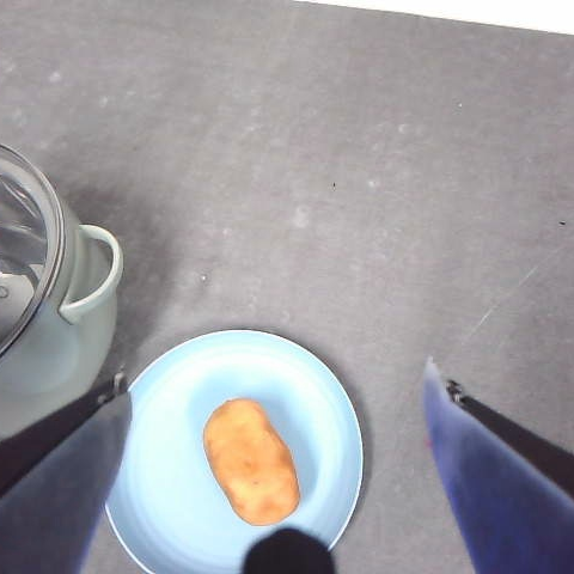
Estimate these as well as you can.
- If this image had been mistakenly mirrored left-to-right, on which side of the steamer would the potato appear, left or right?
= left
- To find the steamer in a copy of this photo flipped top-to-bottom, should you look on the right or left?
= left
